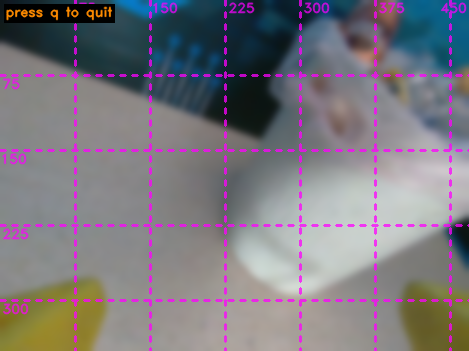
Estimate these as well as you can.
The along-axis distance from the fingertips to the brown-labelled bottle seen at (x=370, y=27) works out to 282 mm.
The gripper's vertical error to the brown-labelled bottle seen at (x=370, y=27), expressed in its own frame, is 78 mm up.
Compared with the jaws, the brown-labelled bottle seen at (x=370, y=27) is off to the right.
